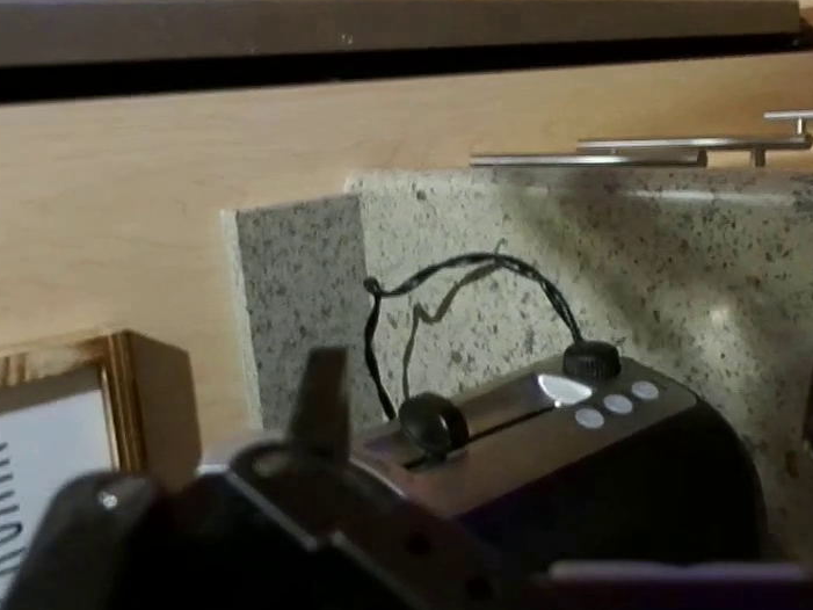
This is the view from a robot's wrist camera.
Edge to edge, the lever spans 1.2 inches.
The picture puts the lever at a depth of 14.1 inches.
